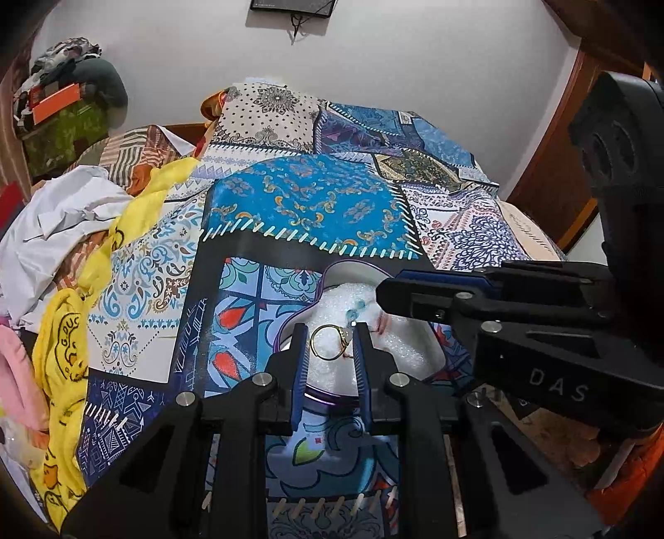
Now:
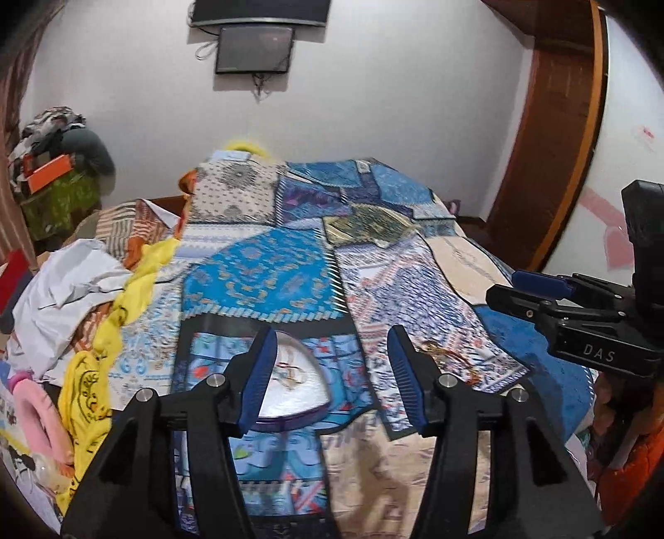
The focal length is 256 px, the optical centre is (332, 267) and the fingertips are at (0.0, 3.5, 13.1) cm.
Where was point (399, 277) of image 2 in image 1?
[478, 225]
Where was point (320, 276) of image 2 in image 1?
[389, 207]
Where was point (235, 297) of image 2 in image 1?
[285, 216]
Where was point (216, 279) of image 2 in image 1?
[258, 190]
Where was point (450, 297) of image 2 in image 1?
[526, 258]
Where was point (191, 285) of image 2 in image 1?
[221, 196]
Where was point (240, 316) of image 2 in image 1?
[292, 240]
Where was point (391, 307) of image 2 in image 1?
[480, 254]
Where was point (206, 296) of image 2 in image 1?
[244, 209]
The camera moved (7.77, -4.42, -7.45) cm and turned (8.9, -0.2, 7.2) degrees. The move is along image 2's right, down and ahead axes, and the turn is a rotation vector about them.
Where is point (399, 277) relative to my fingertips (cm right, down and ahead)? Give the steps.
In image 1: (478, 225)
Lens distortion: too large to triangulate
Estimated depth ≈ 34.9 cm
Right of the camera ≈ 9.4 cm
Down from the camera ≈ 1.5 cm
From the fingertips = (right, down, depth) - fingertips = (9.4, 1.5, 34.9) - (0.0, 3.5, 13.1) = (9.4, -2.0, 21.8) cm
Between the fingers? no
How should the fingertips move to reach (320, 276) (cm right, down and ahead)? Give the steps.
In image 1: (389, 207)
Lens distortion: small
Without the rotation = (389, 207) rotated by (-8.9, 0.2, -7.2) degrees = (383, 241)
Shift in x = 383 - 320 = 63 px
Pixels from centre = 383 - 332 = 51 px
Depth = (focal length · move right - pixels from centre · move ahead) / shift = (256 · 7.77 - 51 · (-7.45)) / 63 = (1989.12 - (-379.95)) / 63 = 2369.07 / 63 = 37.6 cm
Right of the camera = (x - centre x) · depth / focal length = (320 - 332) · 37.6 / 256 = -1.8 cm
Down from the camera = (y - centre y) · depth / focal length = (276 - 267) · 37.6 / 256 = 1.3 cm
From the fingertips = (right, down, depth) - fingertips = (-1.8, 1.3, 37.6) - (0.0, 3.5, 13.1) = (-1.8, -2.2, 24.5) cm
Between the fingers? no
